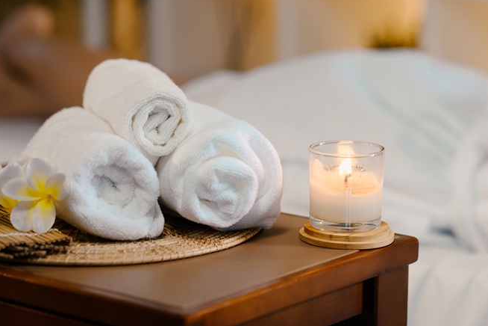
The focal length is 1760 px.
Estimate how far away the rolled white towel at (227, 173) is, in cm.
183.0
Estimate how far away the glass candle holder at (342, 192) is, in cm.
176.1
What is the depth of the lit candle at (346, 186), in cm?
176.1
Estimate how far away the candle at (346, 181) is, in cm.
176.1
